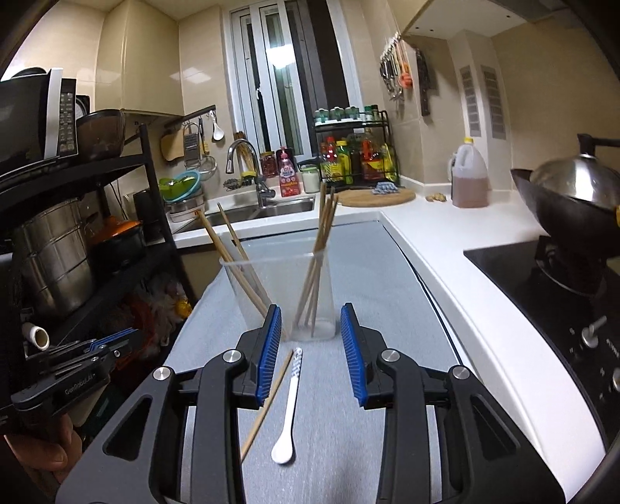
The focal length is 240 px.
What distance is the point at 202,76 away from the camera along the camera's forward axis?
104.8 cm

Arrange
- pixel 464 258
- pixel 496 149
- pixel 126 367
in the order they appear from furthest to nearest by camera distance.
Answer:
pixel 496 149, pixel 126 367, pixel 464 258

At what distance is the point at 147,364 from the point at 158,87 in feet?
4.41

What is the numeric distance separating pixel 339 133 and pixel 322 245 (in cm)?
106.1

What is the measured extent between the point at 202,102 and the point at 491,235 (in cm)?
156.0

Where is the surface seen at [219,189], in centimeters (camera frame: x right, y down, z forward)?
(-55.2, -39.4, 134.8)

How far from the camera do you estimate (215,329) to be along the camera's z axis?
0.41 metres

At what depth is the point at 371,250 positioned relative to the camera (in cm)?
60.7

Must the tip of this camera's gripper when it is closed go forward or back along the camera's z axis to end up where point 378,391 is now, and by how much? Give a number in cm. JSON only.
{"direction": "back", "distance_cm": 6.5}

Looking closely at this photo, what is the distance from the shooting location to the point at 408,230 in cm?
57.5

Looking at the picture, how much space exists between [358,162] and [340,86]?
524 mm

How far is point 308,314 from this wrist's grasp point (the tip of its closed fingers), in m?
0.22

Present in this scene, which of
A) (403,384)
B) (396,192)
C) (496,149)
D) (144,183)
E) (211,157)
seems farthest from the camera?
(211,157)

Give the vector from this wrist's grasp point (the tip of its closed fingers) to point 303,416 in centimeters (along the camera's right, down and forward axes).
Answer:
(-0.8, 15.8, 10.7)

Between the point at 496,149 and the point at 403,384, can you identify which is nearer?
the point at 403,384

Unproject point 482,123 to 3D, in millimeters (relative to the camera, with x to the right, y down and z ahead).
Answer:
(632, -478, 601)

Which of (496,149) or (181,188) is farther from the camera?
(181,188)

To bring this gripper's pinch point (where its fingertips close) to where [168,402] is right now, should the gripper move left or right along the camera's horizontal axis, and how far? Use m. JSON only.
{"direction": "left", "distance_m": 0.045}

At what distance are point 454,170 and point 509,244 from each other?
0.39 metres

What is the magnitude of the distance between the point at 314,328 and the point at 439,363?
0.19m

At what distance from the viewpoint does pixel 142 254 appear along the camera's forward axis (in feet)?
2.42

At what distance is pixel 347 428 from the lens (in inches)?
8.39

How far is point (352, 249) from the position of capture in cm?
62.7

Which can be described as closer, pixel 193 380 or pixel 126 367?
pixel 193 380

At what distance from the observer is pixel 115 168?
524mm

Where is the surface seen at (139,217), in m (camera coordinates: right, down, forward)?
(-0.795, -0.170, 0.893)

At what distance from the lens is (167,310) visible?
882mm
